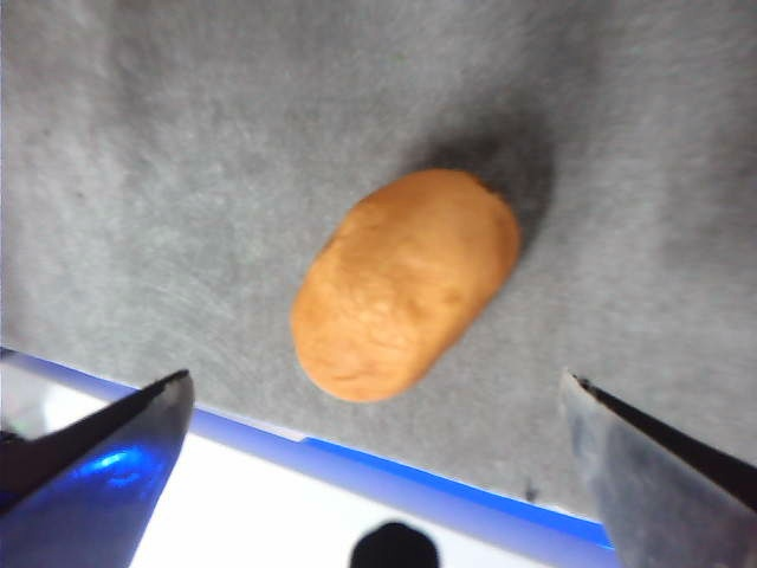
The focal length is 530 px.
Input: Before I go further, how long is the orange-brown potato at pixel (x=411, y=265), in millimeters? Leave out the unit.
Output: 88
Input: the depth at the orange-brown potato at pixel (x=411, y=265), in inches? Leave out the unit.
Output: 6.3
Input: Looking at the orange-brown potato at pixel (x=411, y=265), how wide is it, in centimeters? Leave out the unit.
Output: 5.3
